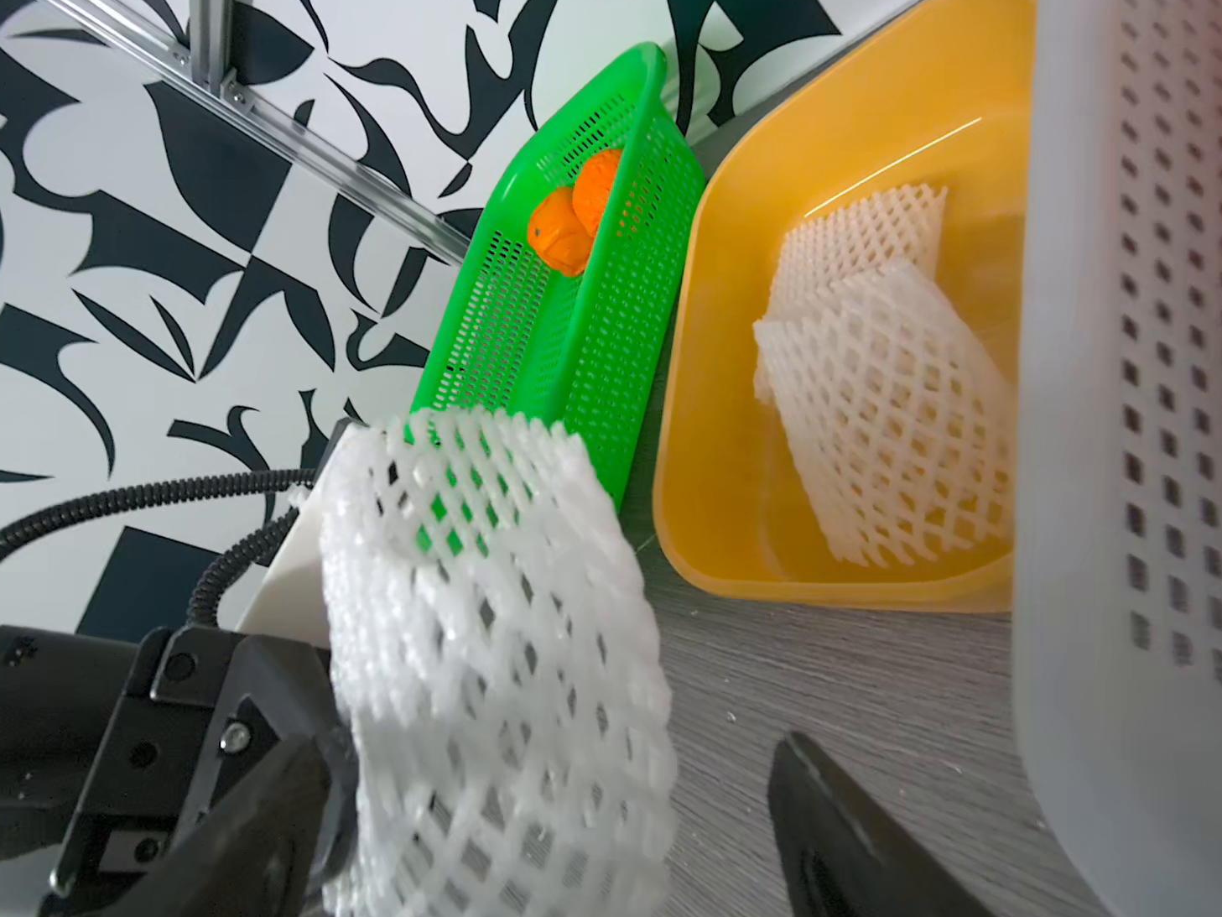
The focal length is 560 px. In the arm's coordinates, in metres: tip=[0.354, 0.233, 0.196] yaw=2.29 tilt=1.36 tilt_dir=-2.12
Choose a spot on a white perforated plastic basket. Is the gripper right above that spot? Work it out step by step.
White perforated plastic basket: at (1201, 554)
Spot straight below the gripper: (557, 757)
Error right in the image ≈ 0.083 m
Error up in the image ≈ 0.038 m
Image right, in the arm's axes = (cos(yaw), sin(yaw)) = (cos(2.29), sin(2.29)) = (-0.659, 0.752)
Image up, in the arm's axes = (-sin(yaw), cos(yaw)) = (-0.752, -0.659)
Move = error right × image right + error up × image up = 0.083 × (-0.659, 0.752) + 0.038 × (-0.752, -0.659) = (-0.083, 0.037) m
New position = tip + move = (0.354, 0.233) + (-0.083, 0.037) = (0.271, 0.270) m
Length of the move = √((-0.083)² + 0.037²) = 0.091 m
Lined up (within 0.02 m)? 0.091 ≥ 0.02, so no
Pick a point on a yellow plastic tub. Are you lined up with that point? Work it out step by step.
Yellow plastic tub: at (916, 111)
Spot straight below the gripper: (557, 757)
Error right in the image ≈ 0.106 m
Error up in the image ≈ 0.271 m
Image right, in the arm's axes = (cos(yaw), sin(yaw)) = (cos(2.29), sin(2.29)) = (-0.659, 0.752)
Image up, in the arm's axes = (-sin(yaw), cos(yaw)) = (-0.752, -0.659)
Move = error right × image right + error up × image up = 0.106 × (-0.659, 0.752) + 0.271 × (-0.752, -0.659) = (-0.274, -0.099) m
New position = tip + move = (0.354, 0.233) + (-0.274, -0.099) = (0.080, 0.134) m
Length of the move = √((-0.274)² + (-0.099)²) = 0.291 m
Lined up (within 0.02 m)? 0.291 ≥ 0.02, so no
